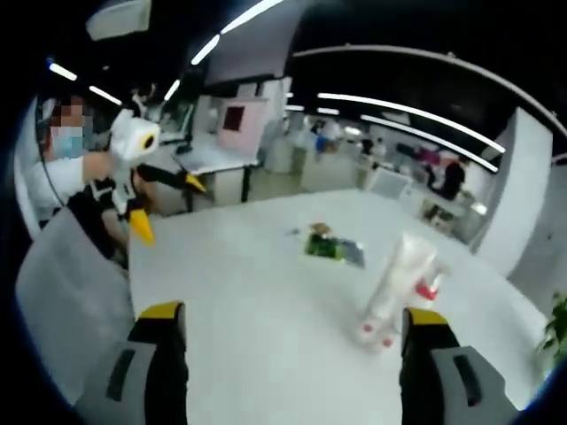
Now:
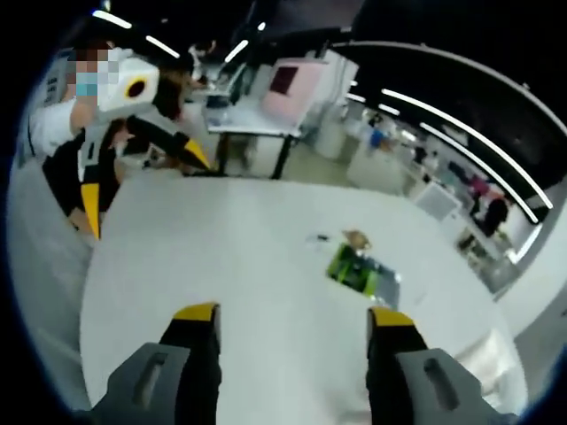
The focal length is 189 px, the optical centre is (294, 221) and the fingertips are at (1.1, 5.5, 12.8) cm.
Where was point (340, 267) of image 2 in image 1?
[313, 246]
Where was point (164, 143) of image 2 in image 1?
[169, 181]
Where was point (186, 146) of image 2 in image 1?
[187, 180]
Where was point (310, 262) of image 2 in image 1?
[290, 249]
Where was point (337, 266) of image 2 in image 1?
[310, 246]
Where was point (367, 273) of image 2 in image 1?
[333, 246]
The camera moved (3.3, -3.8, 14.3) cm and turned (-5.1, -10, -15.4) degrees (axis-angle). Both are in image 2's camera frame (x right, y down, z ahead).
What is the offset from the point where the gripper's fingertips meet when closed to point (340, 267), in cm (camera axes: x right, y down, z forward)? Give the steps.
In image 1: (313, 246)
Lens distortion: small
Corrected for the turn = (313, 246) rotated by (5.1, 10, 15.4) degrees = (341, 238)
Parallax in y = 238 − 267 = -29 px
Pixels from centre = 238 − 221 = 17 px
Depth = (focal length × move down − pixels from centre × move ahead) ÷ parallax = (189 × (-3.8) − 17 × 14.3) ÷ (-29) = (-718.2 − 243.1) ÷ (-29) = -961.3 ÷ (-29) = 33.1 cm
Right of the camera ≈ 8.3 cm
Down from the camera ≈ 8.4 cm
From the fingertips = (right, down, depth) − fingertips = (8.3, 8.4, 33.1) − (1.1, 5.5, 12.8) = (7.2, 2.9, 20.3) cm
Between the fingers? no
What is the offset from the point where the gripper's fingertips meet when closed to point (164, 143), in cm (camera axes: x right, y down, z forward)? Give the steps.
In image 1: (169, 181)
Lens distortion: too large to triangulate
Depth ≈ 18.4 cm
Right of the camera ≈ -16.8 cm
Down from the camera ≈ -10.0 cm
From the fingertips = (right, down, depth) − fingertips = (-16.8, -10.0, 18.4) − (1.1, 5.5, 12.8) = (-17.9, -15.5, 5.6) cm
Between the fingers? no
